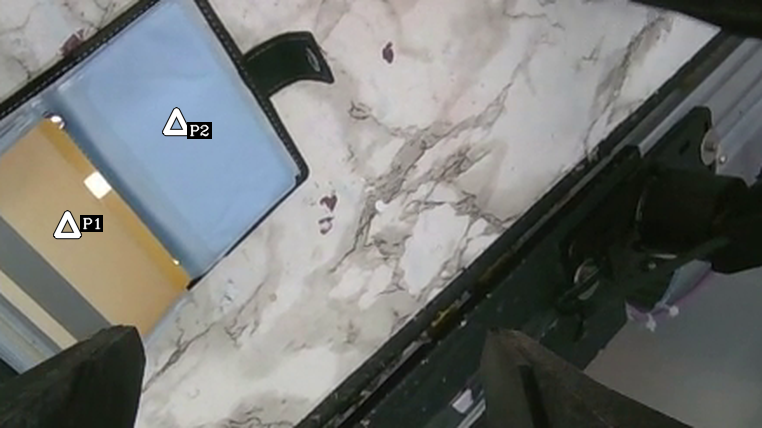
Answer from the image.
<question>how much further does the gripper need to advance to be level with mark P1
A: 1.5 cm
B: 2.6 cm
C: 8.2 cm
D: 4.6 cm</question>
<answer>C</answer>
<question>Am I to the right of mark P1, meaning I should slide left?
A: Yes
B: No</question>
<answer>A</answer>
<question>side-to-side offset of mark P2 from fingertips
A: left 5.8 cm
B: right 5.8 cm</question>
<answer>A</answer>
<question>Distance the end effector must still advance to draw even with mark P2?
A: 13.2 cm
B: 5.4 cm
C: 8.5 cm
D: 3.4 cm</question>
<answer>A</answer>
